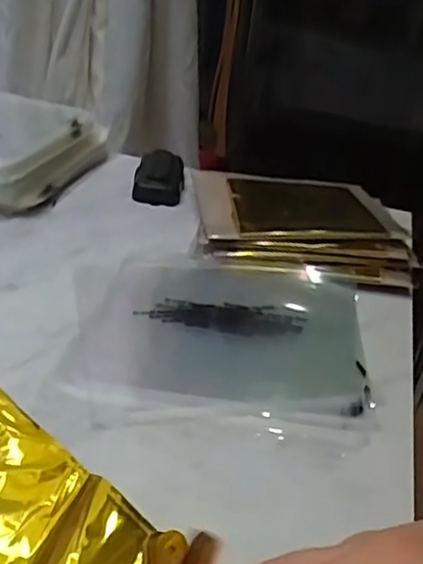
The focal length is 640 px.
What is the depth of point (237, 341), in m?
0.476
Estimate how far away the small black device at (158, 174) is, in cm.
70.7
